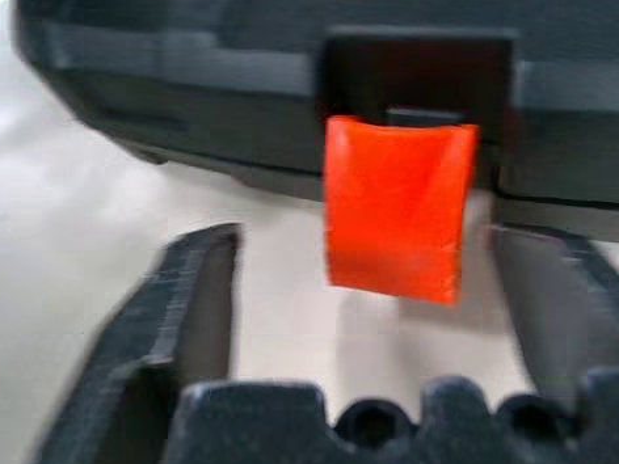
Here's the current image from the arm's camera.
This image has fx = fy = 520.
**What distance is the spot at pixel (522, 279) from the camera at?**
Its depth is about 0.097 meters.

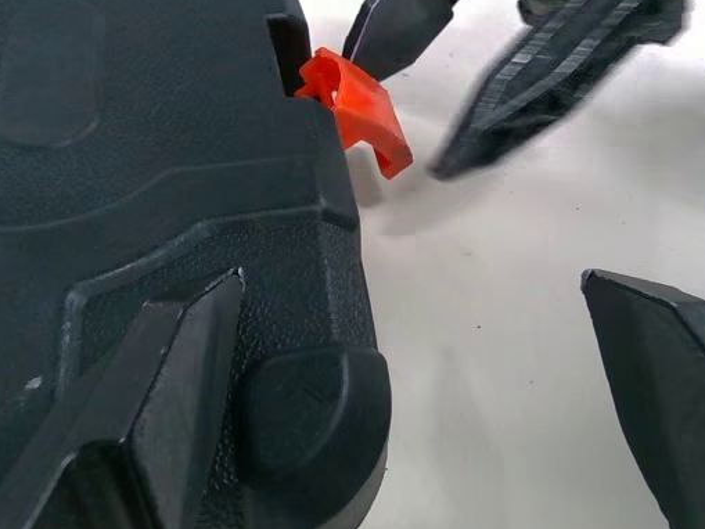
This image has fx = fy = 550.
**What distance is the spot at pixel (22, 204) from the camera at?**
Its depth is about 0.112 meters.

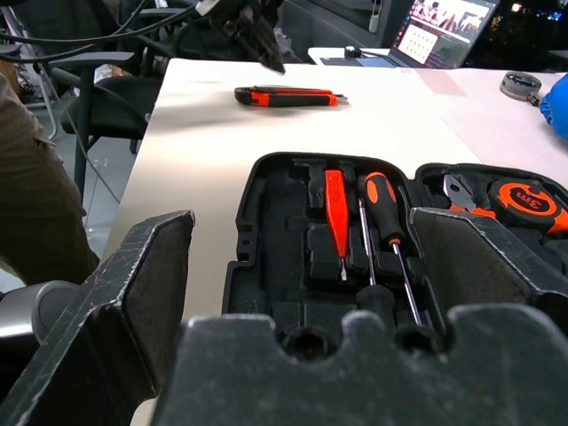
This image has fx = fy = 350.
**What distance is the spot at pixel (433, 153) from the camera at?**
Its depth is about 0.380 meters.

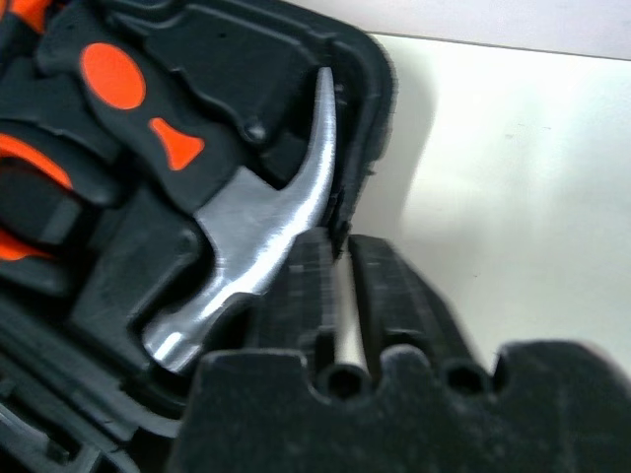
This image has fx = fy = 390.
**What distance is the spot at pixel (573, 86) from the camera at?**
Its depth is about 0.144 meters.

